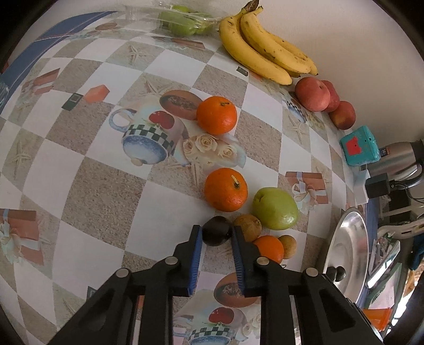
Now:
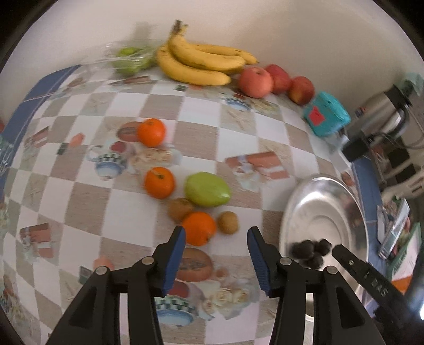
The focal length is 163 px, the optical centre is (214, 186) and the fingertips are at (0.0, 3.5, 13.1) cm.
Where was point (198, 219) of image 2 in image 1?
[275, 248]
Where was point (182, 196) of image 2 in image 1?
[248, 213]
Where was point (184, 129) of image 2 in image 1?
[249, 123]
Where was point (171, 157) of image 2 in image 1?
[234, 154]
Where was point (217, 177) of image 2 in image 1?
[290, 197]
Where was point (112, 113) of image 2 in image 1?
[155, 72]
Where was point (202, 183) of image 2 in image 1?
[281, 203]
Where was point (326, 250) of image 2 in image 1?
[342, 277]
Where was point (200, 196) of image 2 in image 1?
[276, 219]
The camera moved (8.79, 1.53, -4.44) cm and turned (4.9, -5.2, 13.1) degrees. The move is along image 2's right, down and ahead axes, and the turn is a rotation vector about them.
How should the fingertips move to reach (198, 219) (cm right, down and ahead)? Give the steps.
Same point in image 1: (275, 248)
Lens distortion: noticeable, but triangulation still works here
Corrected for the turn = (275, 248) rotated by (-4.9, 5.2, -13.1) degrees = (310, 249)
Disparity in x = 310 − 198 = 112 px
Pixels from centre = 310 − 214 = 96 px
Depth = (focal length × move right − pixels from centre × move ahead) / disparity = (163 × 8.79 − 96 × (-4.44)) / 112 = (1432.77 − (-426.24)) / 112 = 1859.01 / 112 = 16.6 cm
Right of the camera = (x − centre x) × depth / focal length = (198 − 214) × 16.6 / 163 = -1.6 cm
Down from the camera = (y − centre y) × depth / focal length = (219 − 186) × 16.6 / 163 = 3.4 cm
Offset = (right, down, depth) − fingertips = (-1.6, 3.4, 16.6) − (0.0, 3.5, 13.1) = (-1.6, -0.1, 3.5) cm
Is that point where the fingertips would close? no
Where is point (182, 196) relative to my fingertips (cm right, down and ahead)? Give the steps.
Same point in image 1: (248, 213)
Lens distortion: small
Corrected for the turn = (248, 213) rotated by (-4.9, 5.2, -13.1) degrees = (271, 218)
Disparity in x = 271 − 182 = 89 px
Pixels from centre = 271 − 214 = 57 px
Depth = (focal length × move right − pixels from centre × move ahead) / disparity = (163 × 8.79 − 57 × (-4.44)) / 89 = (1432.77 − (-253.08)) / 89 = 1685.85 / 89 = 18.9 cm
Right of the camera = (x − centre x) × depth / focal length = (182 − 214) × 18.9 / 163 = -3.7 cm
Down from the camera = (y − centre y) × depth / focal length = (196 − 186) × 18.9 / 163 = 1.2 cm
Offset = (right, down, depth) − fingertips = (-3.7, 1.2, 18.9) − (0.0, 3.5, 13.1) = (-3.7, -2.3, 5.8) cm
Is that point where the fingertips would close? no
